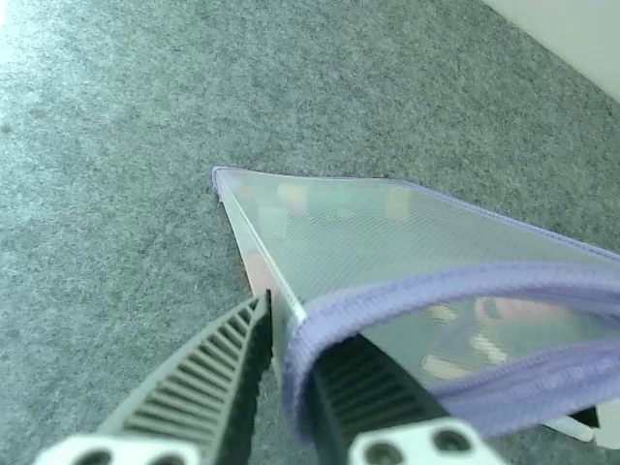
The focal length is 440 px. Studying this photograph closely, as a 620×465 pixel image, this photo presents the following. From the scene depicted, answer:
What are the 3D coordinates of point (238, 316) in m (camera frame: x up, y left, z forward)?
(-0.024, 0.020, 0.125)

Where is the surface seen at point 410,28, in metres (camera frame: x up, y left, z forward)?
(0.176, -0.088, 0.379)

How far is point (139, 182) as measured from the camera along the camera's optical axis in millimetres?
276

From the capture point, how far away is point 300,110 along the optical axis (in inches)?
12.79

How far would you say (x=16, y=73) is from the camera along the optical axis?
0.271 meters

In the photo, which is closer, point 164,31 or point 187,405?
point 187,405

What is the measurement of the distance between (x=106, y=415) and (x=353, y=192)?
192 millimetres

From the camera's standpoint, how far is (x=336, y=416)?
0.291 ft

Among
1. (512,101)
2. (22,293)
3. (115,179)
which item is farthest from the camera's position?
(512,101)

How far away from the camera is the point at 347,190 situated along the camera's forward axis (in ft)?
0.938

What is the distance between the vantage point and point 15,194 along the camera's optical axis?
0.830 feet

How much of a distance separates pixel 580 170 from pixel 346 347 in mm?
377

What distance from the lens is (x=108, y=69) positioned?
0.949 ft

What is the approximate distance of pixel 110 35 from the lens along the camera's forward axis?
11.65 inches

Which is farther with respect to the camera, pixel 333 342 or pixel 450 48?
pixel 450 48

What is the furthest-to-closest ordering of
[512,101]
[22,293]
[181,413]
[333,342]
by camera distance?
[512,101]
[22,293]
[333,342]
[181,413]

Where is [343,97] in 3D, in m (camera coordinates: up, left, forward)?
(0.105, -0.027, 0.339)

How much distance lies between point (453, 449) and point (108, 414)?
8.64 inches

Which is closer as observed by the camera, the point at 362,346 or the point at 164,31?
the point at 362,346

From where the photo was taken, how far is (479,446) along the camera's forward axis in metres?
0.075

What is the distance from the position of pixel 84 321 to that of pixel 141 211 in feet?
0.233

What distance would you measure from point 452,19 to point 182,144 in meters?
0.274
